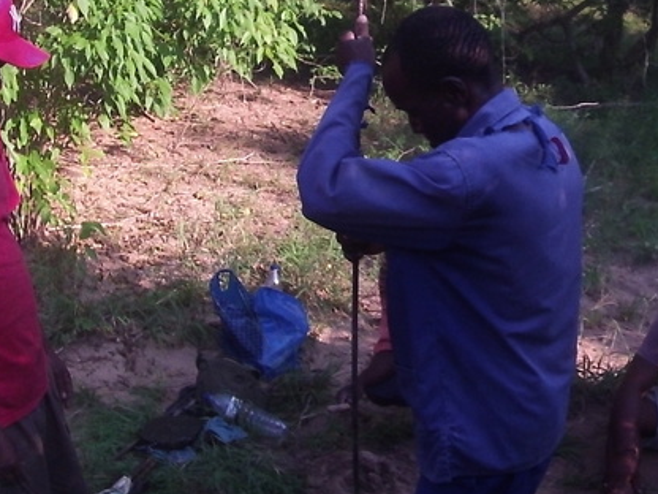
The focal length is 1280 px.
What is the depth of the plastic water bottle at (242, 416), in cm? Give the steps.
Edges: (206, 395), (285, 436)
Real size ≈ 32.8 cm
Size in pixels = sqrt((285 - 206)^2 + (436 - 395)^2) = 89 px
Distance = focal length * real size / size in pixels = 1280 * 32.8 / 89 = 471.7 cm
